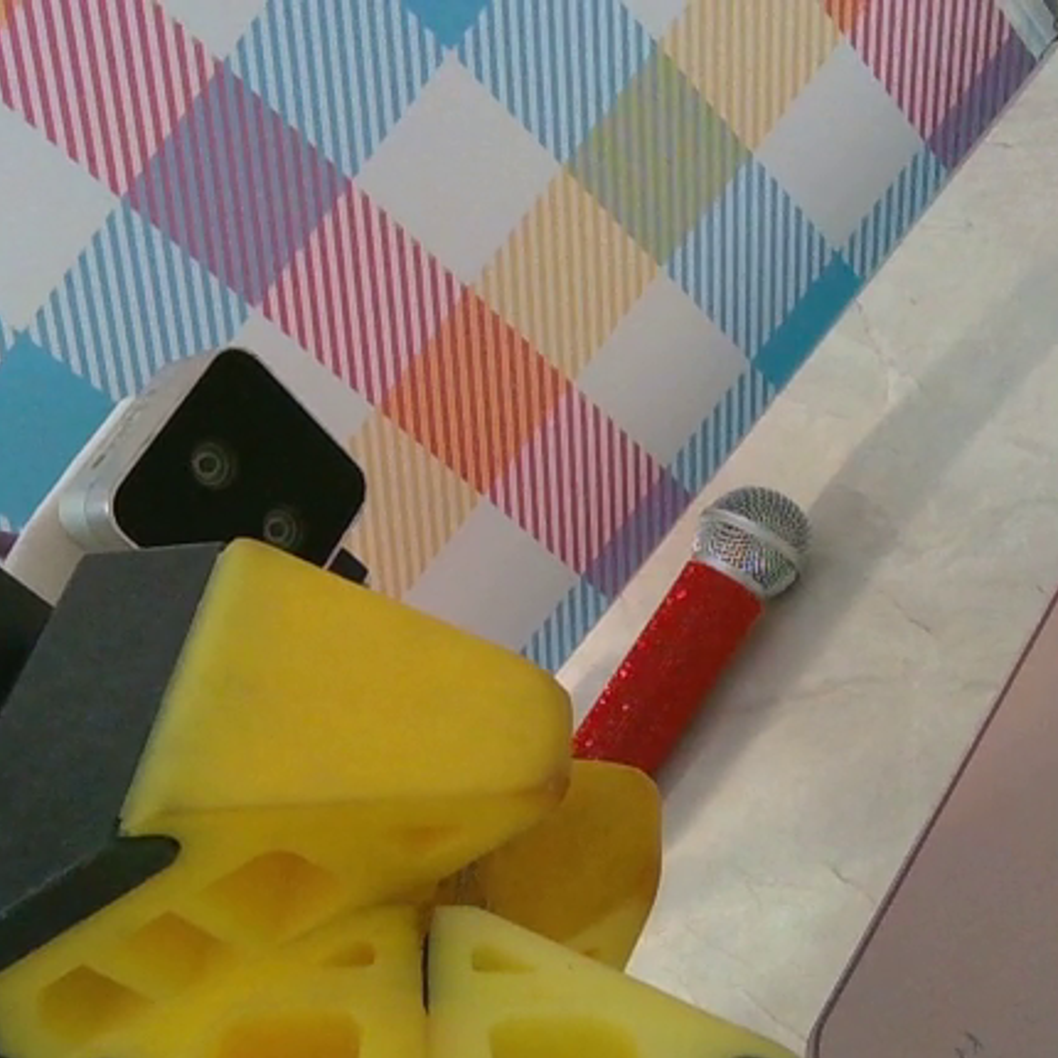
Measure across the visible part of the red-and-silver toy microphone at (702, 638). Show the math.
True size: about 4.1 cm
Opposite edges: (655, 610), (735, 658)
Size in the image = sqrt((735 - 655)^2 + (658 - 610)^2) = 93 px
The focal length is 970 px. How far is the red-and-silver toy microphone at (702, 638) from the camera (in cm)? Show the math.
Distance from the camera = focal length * true size / size in the image = 970 * 4.1 / 93 = 42.8 cm
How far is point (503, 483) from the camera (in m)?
0.593
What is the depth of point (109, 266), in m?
0.508
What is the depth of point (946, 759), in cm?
33.0
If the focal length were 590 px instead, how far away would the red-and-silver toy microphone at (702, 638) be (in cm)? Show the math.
Distance from the camera = focal length * true size / size in the image = 590 * 4.1 / 93 = 26.0 cm
